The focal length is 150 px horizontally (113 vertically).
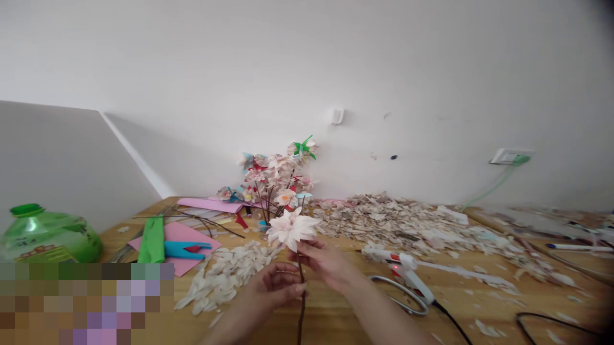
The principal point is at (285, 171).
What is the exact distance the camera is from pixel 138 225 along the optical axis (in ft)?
1.497

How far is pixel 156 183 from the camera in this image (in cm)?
63.0

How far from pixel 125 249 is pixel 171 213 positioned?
15.9cm

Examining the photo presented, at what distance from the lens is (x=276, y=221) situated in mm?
271

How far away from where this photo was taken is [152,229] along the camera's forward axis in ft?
1.412

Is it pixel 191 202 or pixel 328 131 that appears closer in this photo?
pixel 328 131

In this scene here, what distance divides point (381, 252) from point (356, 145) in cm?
41.1

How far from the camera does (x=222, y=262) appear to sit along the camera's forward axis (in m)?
0.346

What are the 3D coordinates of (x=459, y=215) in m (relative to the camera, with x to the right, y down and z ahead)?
(0.645, 0.214, 0.564)

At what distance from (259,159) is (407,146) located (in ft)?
1.714

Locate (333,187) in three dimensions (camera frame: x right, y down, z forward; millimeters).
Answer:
(193, 80, 612)

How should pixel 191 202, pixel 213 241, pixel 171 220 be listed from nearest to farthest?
1. pixel 213 241
2. pixel 171 220
3. pixel 191 202

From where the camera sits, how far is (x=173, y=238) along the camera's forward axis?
16.14 inches

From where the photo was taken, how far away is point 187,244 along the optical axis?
373mm

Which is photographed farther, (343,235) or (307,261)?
(343,235)

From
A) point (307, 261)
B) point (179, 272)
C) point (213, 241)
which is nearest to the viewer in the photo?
point (307, 261)

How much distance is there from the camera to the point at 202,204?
57.5cm

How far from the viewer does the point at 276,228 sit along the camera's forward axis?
25.6cm

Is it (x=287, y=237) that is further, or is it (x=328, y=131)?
(x=328, y=131)

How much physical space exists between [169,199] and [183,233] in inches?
11.08

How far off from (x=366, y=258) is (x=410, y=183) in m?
0.448

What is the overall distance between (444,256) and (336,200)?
337mm

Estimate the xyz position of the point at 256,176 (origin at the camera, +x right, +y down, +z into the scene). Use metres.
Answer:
(-0.095, 0.019, 0.499)
